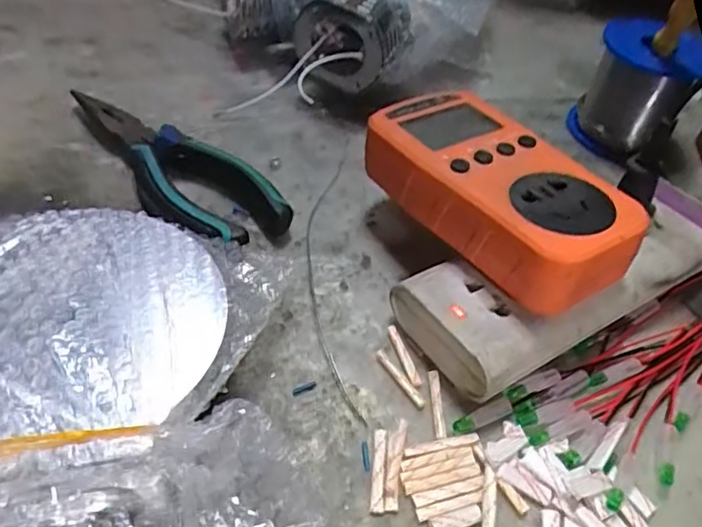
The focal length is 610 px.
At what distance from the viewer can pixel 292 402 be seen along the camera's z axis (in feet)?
0.80

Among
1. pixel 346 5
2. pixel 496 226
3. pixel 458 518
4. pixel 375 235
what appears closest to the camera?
pixel 458 518

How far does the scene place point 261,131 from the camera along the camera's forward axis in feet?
1.19

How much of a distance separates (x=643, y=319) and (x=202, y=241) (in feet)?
0.69

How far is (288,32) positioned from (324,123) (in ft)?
0.22

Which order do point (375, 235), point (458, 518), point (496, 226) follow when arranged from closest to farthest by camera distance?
point (458, 518), point (496, 226), point (375, 235)

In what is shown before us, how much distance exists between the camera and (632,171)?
28.5 cm

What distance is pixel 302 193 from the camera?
1.094ft

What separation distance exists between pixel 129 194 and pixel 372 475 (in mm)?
192

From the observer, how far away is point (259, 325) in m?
0.24

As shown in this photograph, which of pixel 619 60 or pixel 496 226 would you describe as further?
pixel 619 60

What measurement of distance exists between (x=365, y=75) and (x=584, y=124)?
0.493ft

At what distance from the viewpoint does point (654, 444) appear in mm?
247

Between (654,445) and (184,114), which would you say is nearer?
(654,445)

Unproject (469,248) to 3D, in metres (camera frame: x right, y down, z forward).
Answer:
(0.051, -0.007, 0.259)

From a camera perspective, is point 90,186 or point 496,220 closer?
point 496,220

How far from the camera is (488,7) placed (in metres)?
0.40

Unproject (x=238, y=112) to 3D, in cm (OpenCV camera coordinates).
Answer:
(-6.9, -9.2, 36.8)

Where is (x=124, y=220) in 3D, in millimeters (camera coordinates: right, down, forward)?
(-97, -18, 260)

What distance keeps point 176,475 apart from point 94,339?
6.2 cm

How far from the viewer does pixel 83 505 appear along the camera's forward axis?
0.16 meters

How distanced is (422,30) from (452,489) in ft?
0.95

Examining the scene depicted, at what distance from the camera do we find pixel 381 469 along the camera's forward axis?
0.744 feet
